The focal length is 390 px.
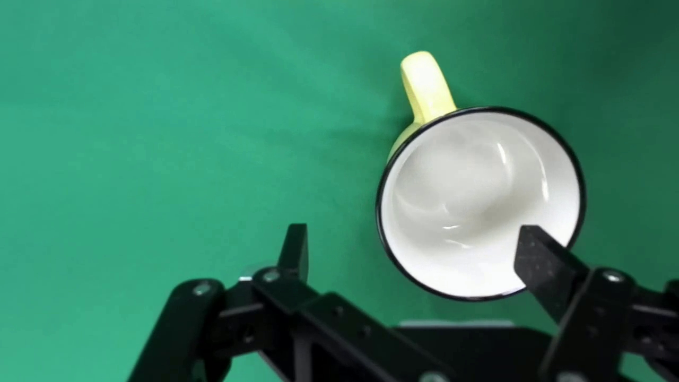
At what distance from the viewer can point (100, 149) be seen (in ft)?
0.915

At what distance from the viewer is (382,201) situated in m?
0.180

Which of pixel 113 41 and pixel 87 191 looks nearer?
pixel 113 41

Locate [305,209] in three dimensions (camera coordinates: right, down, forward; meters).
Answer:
(-0.026, 0.012, 0.273)

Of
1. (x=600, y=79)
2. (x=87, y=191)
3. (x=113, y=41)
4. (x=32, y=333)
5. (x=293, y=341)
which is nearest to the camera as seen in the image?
(x=293, y=341)

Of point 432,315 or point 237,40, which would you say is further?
point 432,315

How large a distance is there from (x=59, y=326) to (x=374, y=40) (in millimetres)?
334

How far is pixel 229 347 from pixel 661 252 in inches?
10.94

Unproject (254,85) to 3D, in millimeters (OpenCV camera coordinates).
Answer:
(-57, -71, 256)

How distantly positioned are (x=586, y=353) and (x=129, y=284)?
0.315 metres

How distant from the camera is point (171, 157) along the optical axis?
0.275 meters

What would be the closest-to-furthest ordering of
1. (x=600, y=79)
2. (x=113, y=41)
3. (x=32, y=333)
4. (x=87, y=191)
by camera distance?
(x=600, y=79)
(x=113, y=41)
(x=87, y=191)
(x=32, y=333)

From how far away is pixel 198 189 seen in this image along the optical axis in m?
0.279

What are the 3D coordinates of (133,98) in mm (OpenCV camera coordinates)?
(-142, -64, 267)

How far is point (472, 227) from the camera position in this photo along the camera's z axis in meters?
0.242

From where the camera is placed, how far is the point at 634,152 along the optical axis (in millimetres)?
240

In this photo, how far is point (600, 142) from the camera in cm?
24.1

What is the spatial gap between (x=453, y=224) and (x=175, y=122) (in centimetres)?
19.8

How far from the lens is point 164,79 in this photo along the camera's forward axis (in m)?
0.261

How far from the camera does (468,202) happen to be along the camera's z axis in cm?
24.5

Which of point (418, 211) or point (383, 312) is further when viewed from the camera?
point (383, 312)

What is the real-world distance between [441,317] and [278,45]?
219mm

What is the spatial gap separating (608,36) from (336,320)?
24.0cm
